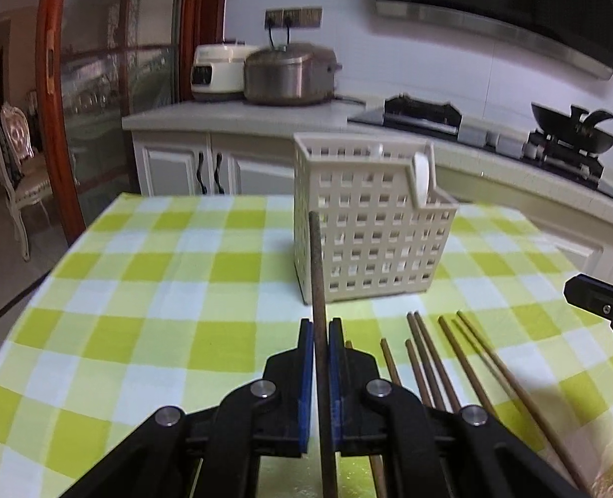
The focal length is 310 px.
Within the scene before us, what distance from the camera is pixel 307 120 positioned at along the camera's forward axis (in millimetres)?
681

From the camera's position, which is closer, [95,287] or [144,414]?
[144,414]

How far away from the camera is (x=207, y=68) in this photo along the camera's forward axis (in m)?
0.935

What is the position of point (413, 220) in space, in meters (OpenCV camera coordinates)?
(0.096, -0.026, 0.267)

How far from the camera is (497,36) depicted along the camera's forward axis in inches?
29.86

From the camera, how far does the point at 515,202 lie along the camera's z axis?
1.778 feet

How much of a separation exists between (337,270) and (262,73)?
784 millimetres

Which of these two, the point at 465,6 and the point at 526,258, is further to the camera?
the point at 465,6

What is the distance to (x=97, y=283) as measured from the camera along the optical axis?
30.7 cm

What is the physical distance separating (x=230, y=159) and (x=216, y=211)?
388 mm

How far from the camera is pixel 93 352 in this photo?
0.226 m

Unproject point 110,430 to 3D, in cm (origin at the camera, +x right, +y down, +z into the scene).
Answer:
(-15.1, 13.5, 16.9)

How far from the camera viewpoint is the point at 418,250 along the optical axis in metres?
0.290

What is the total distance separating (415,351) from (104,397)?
272 millimetres

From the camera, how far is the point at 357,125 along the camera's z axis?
0.652m

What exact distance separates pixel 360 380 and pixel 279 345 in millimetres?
187

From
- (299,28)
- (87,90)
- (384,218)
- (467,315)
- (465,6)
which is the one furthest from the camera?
(299,28)

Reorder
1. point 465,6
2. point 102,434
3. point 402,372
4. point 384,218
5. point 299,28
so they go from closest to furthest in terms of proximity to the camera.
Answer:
point 102,434
point 402,372
point 384,218
point 465,6
point 299,28

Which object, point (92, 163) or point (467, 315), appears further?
point (92, 163)

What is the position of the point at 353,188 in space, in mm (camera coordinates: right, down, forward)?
(37, -47, 237)

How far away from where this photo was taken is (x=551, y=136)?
62.0 centimetres

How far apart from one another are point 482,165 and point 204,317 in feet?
1.833

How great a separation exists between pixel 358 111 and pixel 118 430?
912 millimetres
